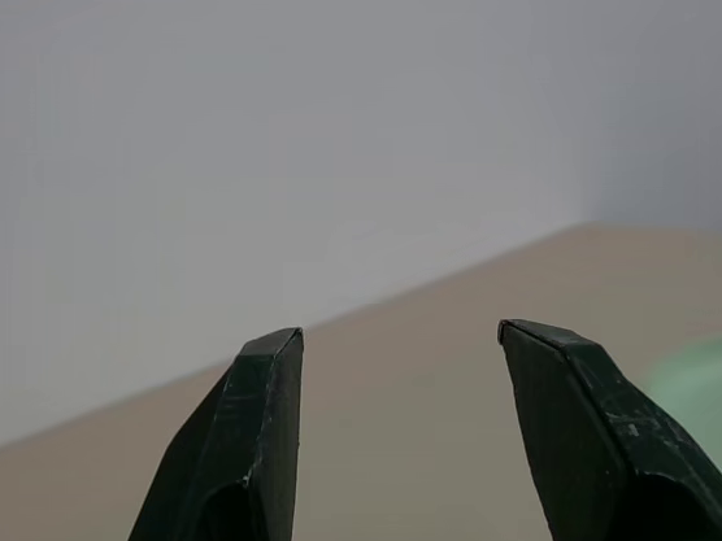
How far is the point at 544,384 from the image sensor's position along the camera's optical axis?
0.270 ft

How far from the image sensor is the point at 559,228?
87.5cm

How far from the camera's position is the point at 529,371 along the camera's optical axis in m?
0.089

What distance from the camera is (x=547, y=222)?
0.859 meters

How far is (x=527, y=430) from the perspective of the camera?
3.58 inches

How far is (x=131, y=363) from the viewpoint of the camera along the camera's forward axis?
56.4cm

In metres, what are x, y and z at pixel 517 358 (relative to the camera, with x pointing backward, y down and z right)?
(-0.095, 0.017, 0.029)

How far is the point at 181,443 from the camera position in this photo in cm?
6.5

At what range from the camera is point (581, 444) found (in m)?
0.069

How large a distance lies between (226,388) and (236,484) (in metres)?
0.016

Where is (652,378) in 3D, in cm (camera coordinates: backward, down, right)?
(-37.7, 8.0, 21.5)

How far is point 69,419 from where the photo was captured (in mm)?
522

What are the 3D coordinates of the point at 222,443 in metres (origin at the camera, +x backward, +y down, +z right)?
(-0.063, 0.022, -0.017)
